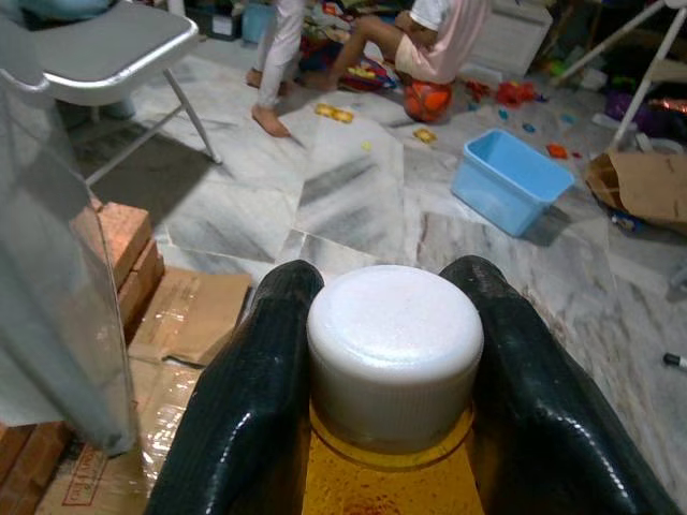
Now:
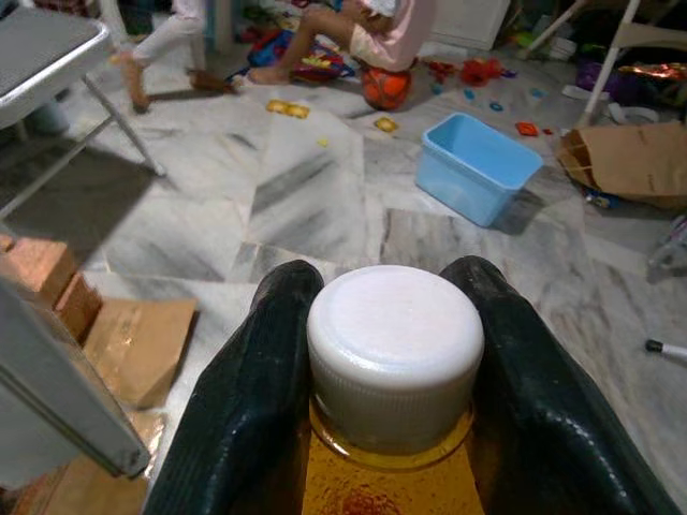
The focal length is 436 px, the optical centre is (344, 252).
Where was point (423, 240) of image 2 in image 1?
[457, 244]
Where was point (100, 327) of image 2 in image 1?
[163, 291]
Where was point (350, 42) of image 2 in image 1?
[396, 53]
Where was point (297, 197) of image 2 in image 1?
[342, 194]
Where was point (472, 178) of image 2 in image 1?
[507, 189]
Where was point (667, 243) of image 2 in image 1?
[686, 266]
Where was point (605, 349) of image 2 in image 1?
[625, 358]
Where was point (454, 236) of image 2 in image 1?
[486, 242]
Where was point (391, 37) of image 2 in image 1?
[434, 49]
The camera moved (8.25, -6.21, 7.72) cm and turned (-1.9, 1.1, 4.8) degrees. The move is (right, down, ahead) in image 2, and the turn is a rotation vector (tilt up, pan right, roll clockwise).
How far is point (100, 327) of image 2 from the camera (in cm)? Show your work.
Same point in image 1: (163, 291)
Lens distortion: small
With the camera's turn undone = (163, 291) rotated by (1.9, -1.1, -4.8) degrees = (157, 292)
Shift in x = 157 − 100 = 57 px
Pixels from centre = 157 − 344 = -187 px
Depth = (focal length × move right − pixels from centre × move ahead) / shift = (436 × 8.25 − (-187) × 7.72) / 57 = (3597 − (-1443.64)) / 57 = 5040.64 / 57 = 88.4 cm
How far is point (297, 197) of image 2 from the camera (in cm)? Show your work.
Same point in image 1: (342, 194)
Lens distortion: small
With the camera's turn undone = (342, 194) rotated by (1.9, -1.1, -4.8) degrees = (328, 180)
Shift in x = 328 − 297 = 31 px
Pixels from centre = 328 − 344 = -16 px
Depth = (focal length × move right − pixels from centre × move ahead) / shift = (436 × 8.25 − (-16) × 7.72) / 31 = (3597 − (-123.52)) / 31 = 3720.52 / 31 = 120.0 cm
